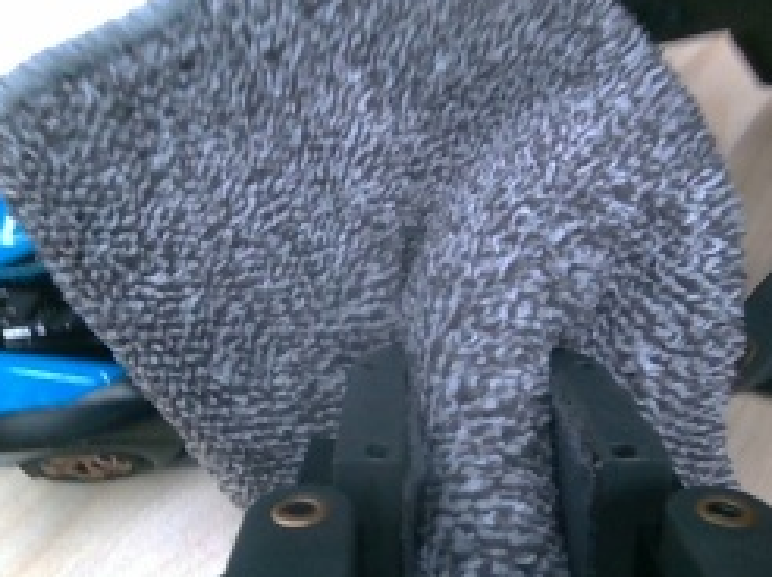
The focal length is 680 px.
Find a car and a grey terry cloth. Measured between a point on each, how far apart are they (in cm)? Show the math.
Car: at (7, 390), depth ≈ 12.2 cm
Grey terry cloth: at (321, 170), depth ≈ 10.2 cm
Gap in the image plane ≈ 6.8 cm
Depth gap = 12.2 − 10.2 = 2.0 cm
Total distance = √(gap in the image plane² + depth gap²) = √(6.8² + 2.0²) = 7.1 cm
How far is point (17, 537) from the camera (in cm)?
13.9
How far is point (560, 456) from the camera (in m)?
0.084
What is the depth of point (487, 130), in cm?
10.5
